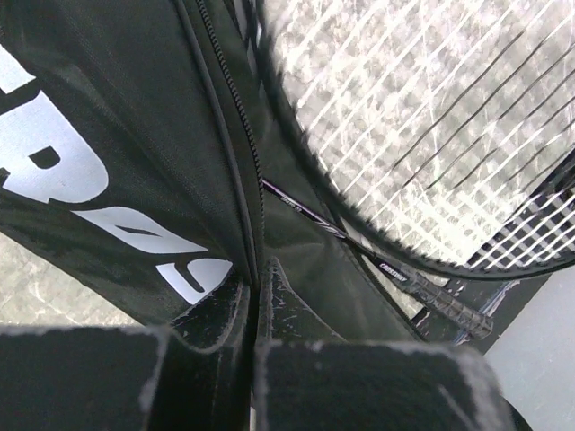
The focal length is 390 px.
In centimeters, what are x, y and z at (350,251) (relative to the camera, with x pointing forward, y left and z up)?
(36.4, -5.9, -3.4)

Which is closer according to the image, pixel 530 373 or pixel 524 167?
pixel 524 167

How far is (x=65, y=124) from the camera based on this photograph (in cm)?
22.2

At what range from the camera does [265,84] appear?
29.7cm

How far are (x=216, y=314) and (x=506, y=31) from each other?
45.3 cm

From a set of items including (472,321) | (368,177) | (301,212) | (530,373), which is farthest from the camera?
(530,373)

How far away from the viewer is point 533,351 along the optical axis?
52.8cm

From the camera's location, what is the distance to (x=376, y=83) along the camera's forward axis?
0.341m

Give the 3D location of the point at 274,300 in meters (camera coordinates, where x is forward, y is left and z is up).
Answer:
(0.098, 0.003, -0.021)

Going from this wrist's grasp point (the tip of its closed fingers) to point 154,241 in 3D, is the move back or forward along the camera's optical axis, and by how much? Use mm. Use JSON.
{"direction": "forward", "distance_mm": 107}

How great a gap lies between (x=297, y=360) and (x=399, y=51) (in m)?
0.365

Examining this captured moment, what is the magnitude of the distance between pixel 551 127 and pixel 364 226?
0.952 feet

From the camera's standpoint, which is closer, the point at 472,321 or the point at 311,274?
the point at 311,274

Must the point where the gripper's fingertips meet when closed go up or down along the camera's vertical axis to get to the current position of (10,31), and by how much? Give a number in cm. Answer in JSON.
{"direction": "up", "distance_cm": 11.9}

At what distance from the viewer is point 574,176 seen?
49.2cm

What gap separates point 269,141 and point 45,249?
175 mm

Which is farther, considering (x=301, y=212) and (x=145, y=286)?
(x=301, y=212)

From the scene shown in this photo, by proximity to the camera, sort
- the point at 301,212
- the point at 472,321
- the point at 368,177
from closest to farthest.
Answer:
1. the point at 301,212
2. the point at 368,177
3. the point at 472,321

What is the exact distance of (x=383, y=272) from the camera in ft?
1.263

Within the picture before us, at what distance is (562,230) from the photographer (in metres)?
0.488

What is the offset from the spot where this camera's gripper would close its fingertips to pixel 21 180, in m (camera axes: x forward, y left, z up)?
(0.079, 0.151, 0.039)

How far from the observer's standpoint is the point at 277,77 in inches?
11.76

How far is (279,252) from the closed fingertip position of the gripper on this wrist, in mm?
182

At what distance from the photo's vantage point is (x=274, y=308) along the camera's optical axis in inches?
3.62

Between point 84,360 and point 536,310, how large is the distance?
0.602 metres

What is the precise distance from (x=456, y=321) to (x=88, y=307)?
1.216 ft

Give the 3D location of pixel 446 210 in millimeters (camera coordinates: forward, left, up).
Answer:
(409, -167, 5)
